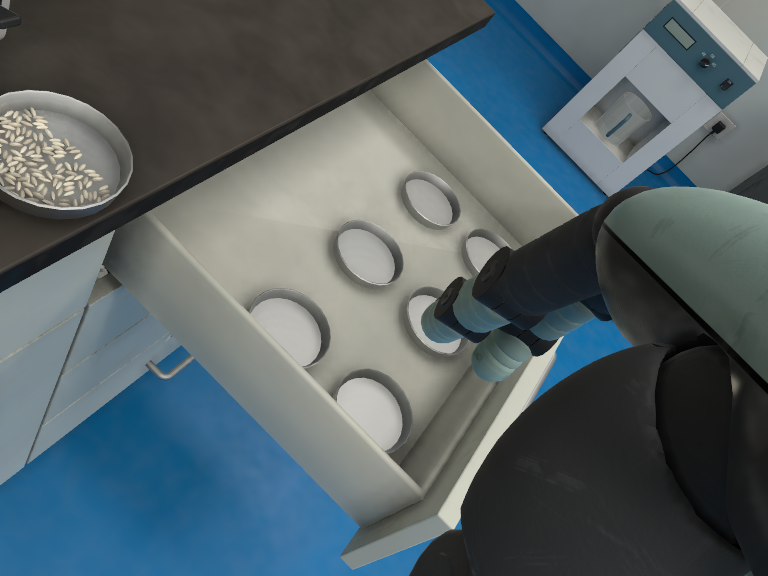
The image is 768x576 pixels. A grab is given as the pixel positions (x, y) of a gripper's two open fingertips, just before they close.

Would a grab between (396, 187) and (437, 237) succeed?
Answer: Yes

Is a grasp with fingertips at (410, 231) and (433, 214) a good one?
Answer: Yes

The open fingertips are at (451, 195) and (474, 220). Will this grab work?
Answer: No

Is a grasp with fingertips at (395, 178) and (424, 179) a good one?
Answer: No

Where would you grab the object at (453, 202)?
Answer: [[438, 202], [468, 224]]

